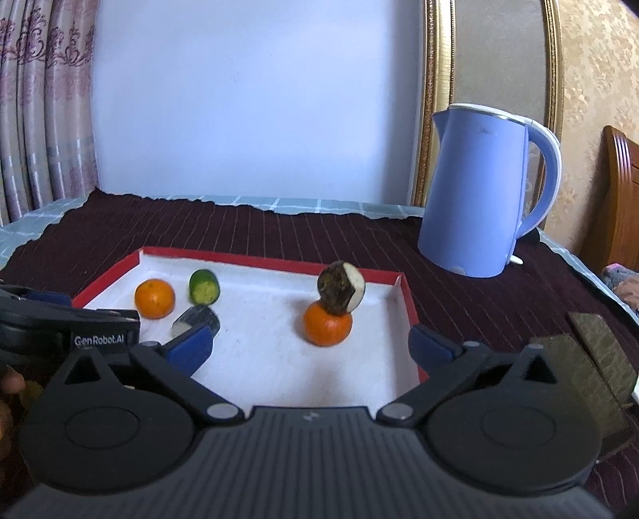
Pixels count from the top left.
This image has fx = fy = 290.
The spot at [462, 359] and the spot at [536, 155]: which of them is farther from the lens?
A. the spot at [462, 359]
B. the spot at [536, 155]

B. the spot at [536, 155]

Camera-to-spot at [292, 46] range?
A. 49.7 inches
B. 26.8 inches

B. 26.8 inches

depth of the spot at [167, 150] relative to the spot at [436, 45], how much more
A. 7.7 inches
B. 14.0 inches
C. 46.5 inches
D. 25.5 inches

B. 14.0 inches

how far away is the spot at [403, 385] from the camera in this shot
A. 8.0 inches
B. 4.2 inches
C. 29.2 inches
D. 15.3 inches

A. 8.0 inches

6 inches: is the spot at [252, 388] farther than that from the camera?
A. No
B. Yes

B. Yes

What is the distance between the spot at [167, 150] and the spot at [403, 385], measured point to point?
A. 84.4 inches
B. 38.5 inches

B. 38.5 inches

